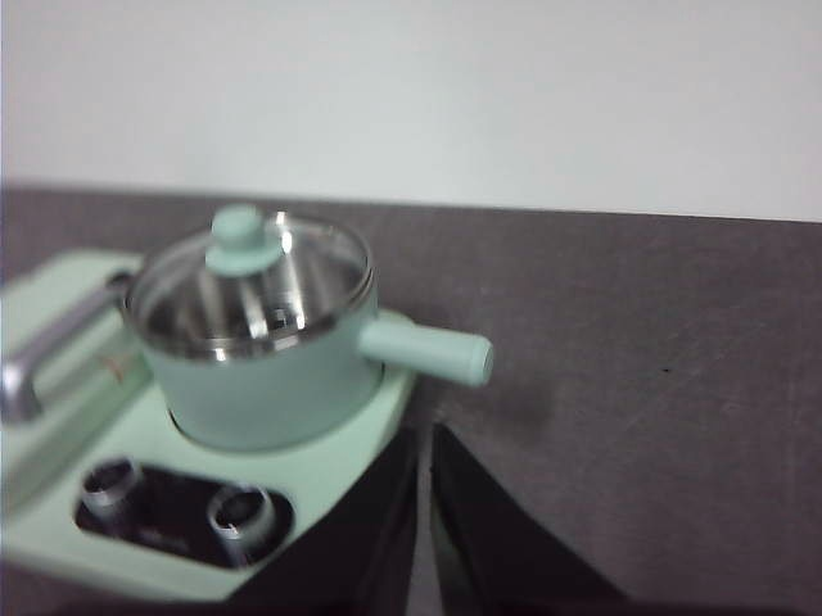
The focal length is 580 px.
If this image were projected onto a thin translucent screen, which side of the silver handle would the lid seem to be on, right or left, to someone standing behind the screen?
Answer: Left.
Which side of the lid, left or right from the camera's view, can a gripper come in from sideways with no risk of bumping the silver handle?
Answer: Right.
